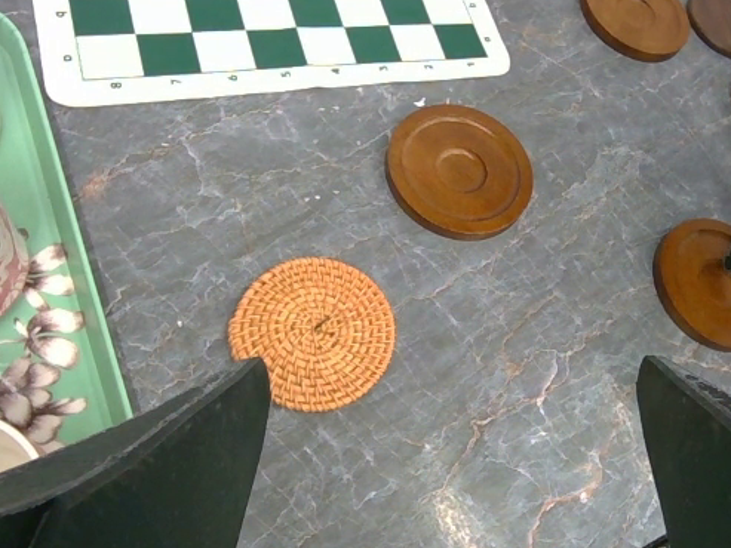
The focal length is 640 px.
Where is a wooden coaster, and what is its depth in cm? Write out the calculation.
Pixel: (313, 320)
Opposite edges: (259, 276), (370, 387)
Apparent span = sqrt((370 - 259)^2 + (387 - 276)^2) = 157 px
Physical span: about 9.7 cm
Depth = focal length * physical span / apparent span = 640 * 9.7 / 157 = 39.5 cm
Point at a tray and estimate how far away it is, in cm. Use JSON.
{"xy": [37, 365], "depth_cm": 34.0}
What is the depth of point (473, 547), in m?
0.373
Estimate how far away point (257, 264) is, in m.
0.401
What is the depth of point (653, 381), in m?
0.138
